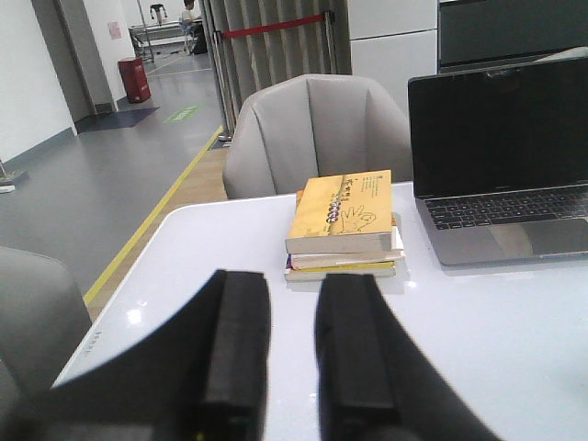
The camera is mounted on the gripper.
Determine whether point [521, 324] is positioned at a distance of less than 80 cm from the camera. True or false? True
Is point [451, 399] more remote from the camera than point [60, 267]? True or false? False
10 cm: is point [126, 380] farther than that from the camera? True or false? False
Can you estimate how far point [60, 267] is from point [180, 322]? Straight line: 78.5 cm.
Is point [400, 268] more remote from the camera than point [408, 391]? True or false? True
